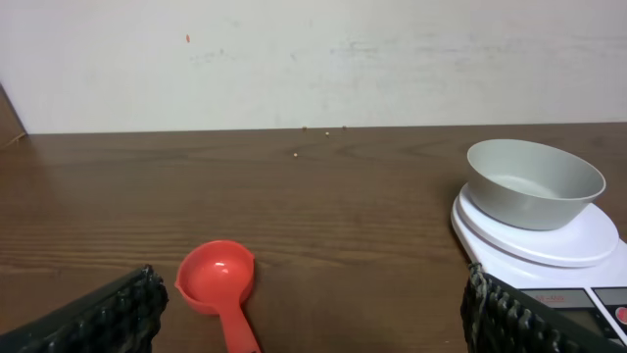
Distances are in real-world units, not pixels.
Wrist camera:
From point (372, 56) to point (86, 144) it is 53.2 cm.
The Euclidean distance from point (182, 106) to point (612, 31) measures 76.4 cm.
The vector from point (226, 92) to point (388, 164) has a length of 31.6 cm.
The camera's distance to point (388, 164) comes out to 48.8 cm.
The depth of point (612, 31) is 54.0 cm.
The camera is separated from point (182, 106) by 58.6 cm.
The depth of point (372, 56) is 54.8 cm.
